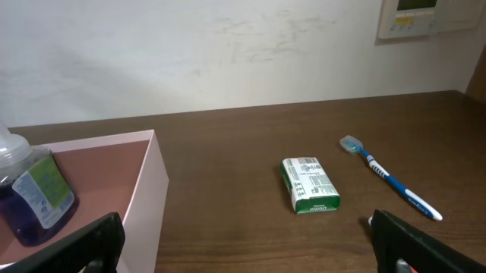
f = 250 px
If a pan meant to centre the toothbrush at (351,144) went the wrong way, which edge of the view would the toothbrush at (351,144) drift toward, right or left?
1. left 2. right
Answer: 2. right
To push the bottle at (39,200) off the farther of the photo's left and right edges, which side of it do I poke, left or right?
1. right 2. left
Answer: 2. left
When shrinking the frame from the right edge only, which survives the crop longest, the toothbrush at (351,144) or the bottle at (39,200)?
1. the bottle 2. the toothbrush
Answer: 1. the bottle
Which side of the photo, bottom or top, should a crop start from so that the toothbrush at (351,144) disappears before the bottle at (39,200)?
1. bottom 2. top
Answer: 2. top
